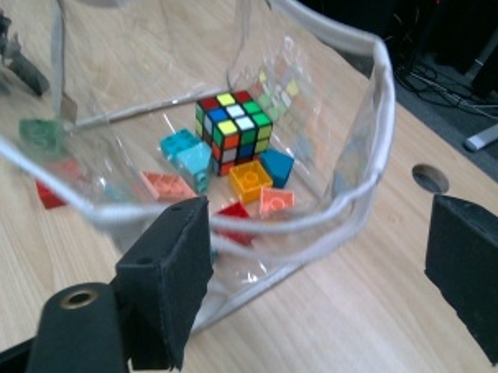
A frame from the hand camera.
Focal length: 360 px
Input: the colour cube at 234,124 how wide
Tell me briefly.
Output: Around 64 millimeters, I'd say.
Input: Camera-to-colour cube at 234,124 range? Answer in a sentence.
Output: That's 333 millimeters.
